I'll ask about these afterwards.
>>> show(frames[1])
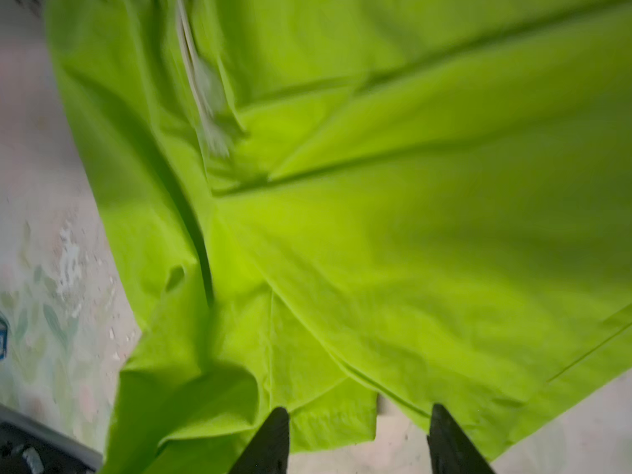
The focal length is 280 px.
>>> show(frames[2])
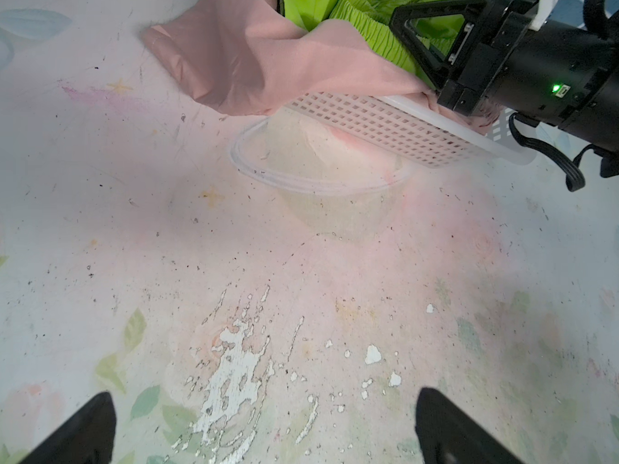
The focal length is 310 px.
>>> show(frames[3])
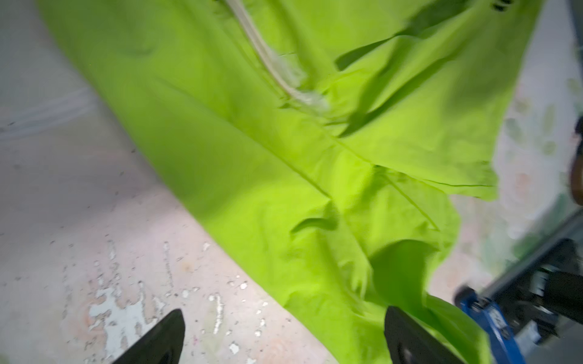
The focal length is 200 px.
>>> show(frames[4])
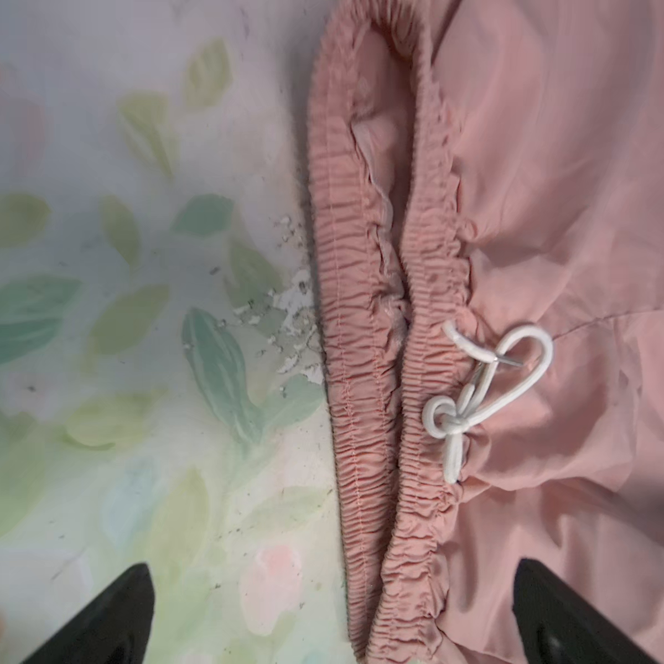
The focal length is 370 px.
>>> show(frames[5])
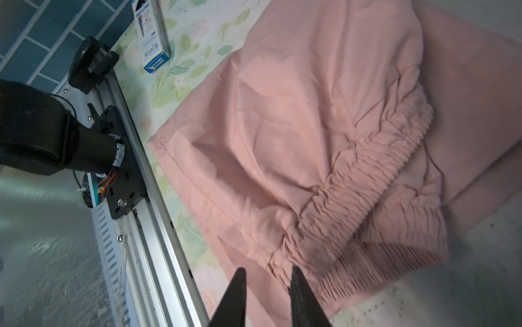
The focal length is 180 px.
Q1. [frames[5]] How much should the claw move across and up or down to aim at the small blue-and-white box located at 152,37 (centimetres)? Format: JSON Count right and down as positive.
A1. {"right_cm": -19.5, "down_cm": -13.7}

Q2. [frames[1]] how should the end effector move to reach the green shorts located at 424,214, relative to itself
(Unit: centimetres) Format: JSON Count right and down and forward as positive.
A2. {"right_cm": 4.5, "down_cm": -3.2, "forward_cm": 10.2}

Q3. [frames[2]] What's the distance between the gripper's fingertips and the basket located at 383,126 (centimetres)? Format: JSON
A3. {"answer_cm": 33.1}

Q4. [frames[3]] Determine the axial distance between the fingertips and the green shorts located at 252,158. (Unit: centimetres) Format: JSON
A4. {"answer_cm": 13.1}

